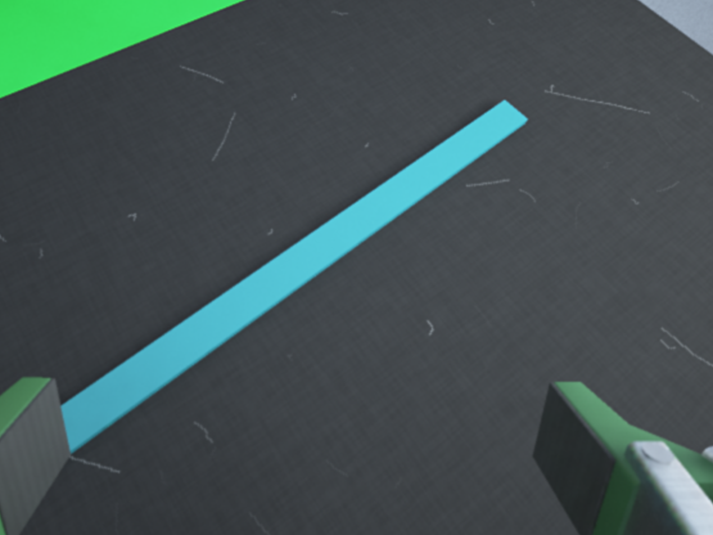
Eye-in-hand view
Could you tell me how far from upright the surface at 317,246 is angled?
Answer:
90 deg
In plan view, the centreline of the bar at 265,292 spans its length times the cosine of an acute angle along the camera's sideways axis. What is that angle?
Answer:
41 deg
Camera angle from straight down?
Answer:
25 deg
